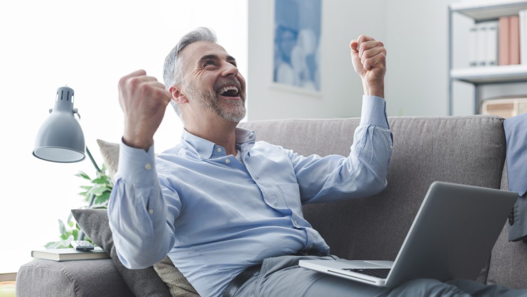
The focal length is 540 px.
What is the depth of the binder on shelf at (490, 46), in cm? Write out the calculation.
Endpoints: (491, 22), (490, 66)
Actual size ≈ 28.0 cm
Apparent size = sqrt((491 - 490)^2 + (66 - 22)^2) = 44 px
Distance = focal length * actual size / apparent size = 540 * 28.0 / 44 = 343.6 cm
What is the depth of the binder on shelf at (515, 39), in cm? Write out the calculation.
Endpoints: (514, 15), (514, 64)
Actual size ≈ 30.8 cm
Apparent size = 64 - 15 = 49 px
Distance = focal length * actual size / apparent size = 540 * 30.8 / 49 = 339.4 cm
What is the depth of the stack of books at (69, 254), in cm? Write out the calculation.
Endpoints: (31, 256), (106, 252)
Actual size ≈ 19.0 cm
Apparent size = sqrt((106 - 31)^2 + (256 - 252)^2) = 75 px
Distance = focal length * actual size / apparent size = 540 * 19.0 / 75 = 136.8 cm
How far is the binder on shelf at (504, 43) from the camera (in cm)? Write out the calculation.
Endpoints: (504, 16), (504, 65)
Actual size ≈ 31.2 cm
Apparent size = 65 - 16 = 49 px
Distance = focal length * actual size / apparent size = 540 * 31.2 / 49 = 343.8 cm
